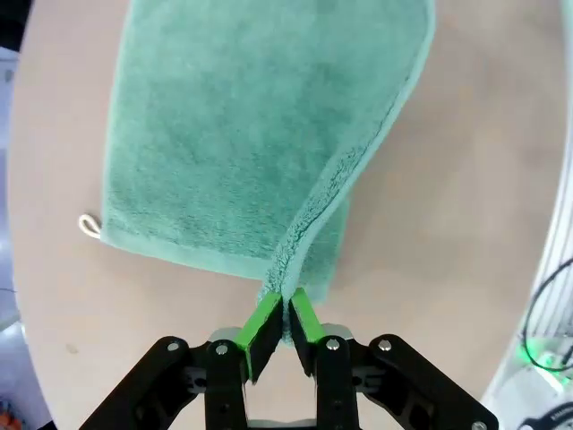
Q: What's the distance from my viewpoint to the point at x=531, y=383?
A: 369 mm
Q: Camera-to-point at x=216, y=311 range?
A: 287 mm
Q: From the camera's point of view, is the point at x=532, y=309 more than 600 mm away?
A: nope
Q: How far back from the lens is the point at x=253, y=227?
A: 266 mm
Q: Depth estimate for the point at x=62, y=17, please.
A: 240 mm
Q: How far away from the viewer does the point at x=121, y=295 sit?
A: 296 mm
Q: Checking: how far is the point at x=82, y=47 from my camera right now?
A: 246 mm
